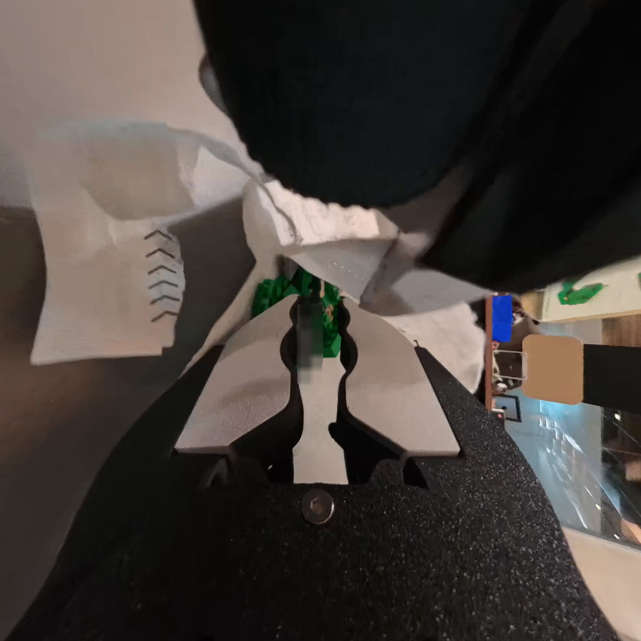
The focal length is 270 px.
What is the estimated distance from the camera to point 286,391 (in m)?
0.077

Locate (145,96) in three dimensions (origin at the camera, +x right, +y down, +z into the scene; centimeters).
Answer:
(-6.4, -8.1, 9.8)

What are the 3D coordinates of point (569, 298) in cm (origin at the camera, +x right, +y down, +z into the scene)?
(33.6, -2.9, 36.2)

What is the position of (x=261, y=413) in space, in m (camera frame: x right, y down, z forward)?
(-0.015, 0.024, 0.071)

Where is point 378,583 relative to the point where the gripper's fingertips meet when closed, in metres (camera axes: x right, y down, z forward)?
(0.009, 0.050, -0.103)

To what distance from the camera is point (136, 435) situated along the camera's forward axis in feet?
0.213

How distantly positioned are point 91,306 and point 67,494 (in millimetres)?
57

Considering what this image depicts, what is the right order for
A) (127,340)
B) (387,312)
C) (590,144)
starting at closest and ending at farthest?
(590,144) < (387,312) < (127,340)

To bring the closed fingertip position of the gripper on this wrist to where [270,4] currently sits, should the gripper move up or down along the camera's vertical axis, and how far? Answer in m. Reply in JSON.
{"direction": "up", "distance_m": 0.026}

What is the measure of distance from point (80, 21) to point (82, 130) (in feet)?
0.107

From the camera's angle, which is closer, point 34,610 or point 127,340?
point 34,610

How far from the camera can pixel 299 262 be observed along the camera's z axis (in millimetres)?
87

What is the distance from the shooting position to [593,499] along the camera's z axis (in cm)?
290.5

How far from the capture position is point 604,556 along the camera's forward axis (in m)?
2.834

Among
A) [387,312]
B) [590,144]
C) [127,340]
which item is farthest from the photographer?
[127,340]

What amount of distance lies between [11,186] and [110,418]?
0.233 feet

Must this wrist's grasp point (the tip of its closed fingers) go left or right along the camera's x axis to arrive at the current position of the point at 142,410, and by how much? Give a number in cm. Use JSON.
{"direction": "left", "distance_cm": 6.5}

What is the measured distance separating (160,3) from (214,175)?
0.059 m

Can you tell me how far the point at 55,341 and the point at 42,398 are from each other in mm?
16

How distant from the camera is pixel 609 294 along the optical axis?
352 millimetres

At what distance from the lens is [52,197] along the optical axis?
7.7 centimetres

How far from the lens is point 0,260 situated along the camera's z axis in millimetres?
69

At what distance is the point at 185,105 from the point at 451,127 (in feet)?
0.404

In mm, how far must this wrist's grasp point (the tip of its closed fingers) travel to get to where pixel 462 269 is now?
106

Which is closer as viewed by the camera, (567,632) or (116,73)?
(567,632)

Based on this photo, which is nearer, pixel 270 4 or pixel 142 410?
pixel 270 4

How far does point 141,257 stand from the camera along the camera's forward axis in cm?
9.7
